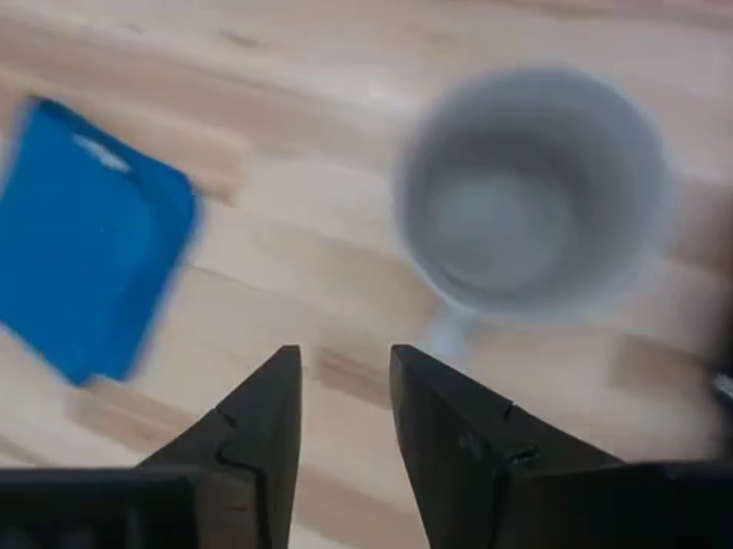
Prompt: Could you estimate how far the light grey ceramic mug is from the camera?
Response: 27.6cm

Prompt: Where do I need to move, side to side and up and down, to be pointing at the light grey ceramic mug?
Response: right by 12.3cm and up by 0.8cm

